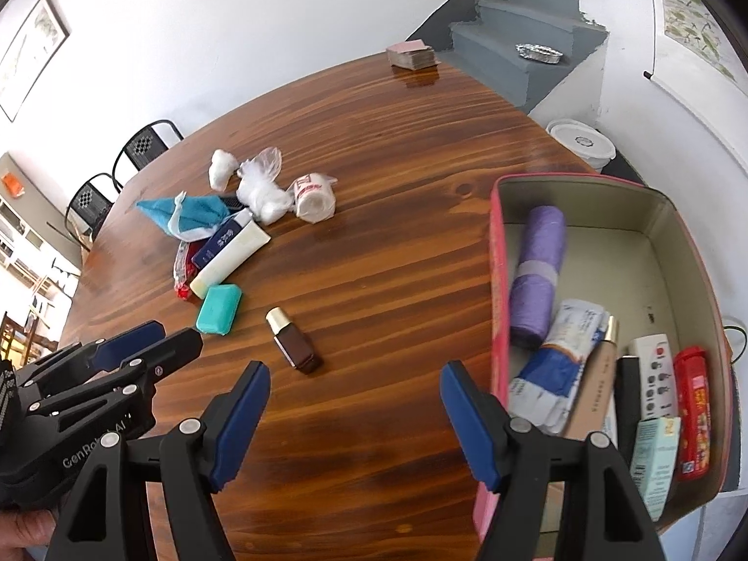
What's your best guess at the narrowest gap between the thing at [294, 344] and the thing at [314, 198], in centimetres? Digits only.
10.1

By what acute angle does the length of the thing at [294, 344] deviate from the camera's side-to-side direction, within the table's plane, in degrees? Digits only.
46

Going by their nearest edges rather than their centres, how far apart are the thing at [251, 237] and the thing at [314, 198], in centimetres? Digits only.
4.2

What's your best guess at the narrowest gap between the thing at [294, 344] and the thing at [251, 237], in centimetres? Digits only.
9.2

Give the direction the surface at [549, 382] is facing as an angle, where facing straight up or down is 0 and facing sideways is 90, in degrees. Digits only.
15

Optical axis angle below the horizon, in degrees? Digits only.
55

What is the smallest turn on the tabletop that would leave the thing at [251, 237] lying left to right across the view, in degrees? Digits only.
50

